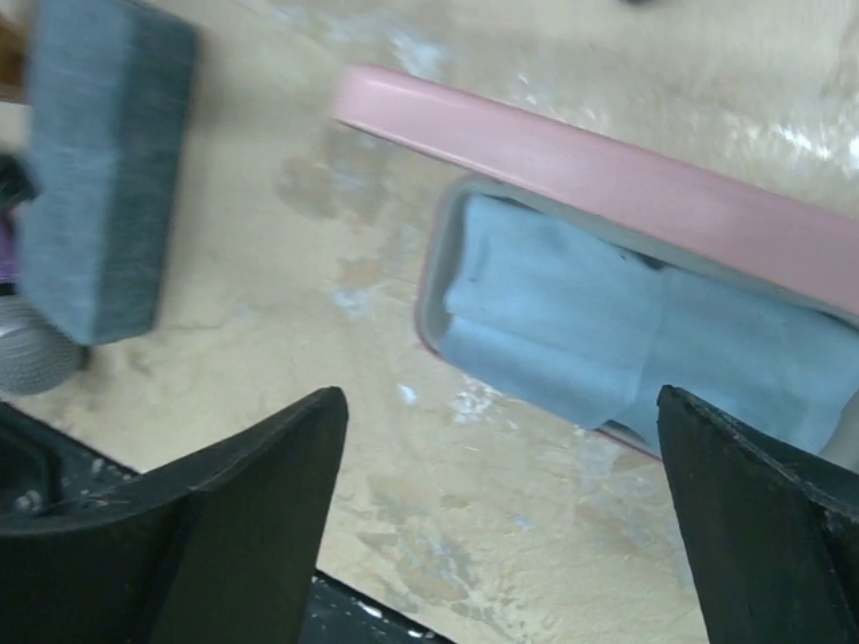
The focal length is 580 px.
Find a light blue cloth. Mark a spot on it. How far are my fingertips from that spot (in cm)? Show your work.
Where the fingertips would meet: pixel (496, 433), depth ≈ 14.8 cm
Light blue cloth: pixel (581, 328), depth ≈ 20.0 cm
Ahead = object depth - fingertip depth = 20.0 - 14.8 = 5.2 cm
Right of the fingertips ≈ 2.9 cm
Down from the fingertips ≈ -2.7 cm
Straight-line distance = √(ahead² + right² + down²) = √(5.2² + 2.9² + (-2.7)²) = 6.5 cm
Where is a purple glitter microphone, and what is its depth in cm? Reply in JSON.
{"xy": [20, 352], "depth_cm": 30.9}
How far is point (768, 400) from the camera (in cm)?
17.3
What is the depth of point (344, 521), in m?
0.275
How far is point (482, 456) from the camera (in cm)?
23.4
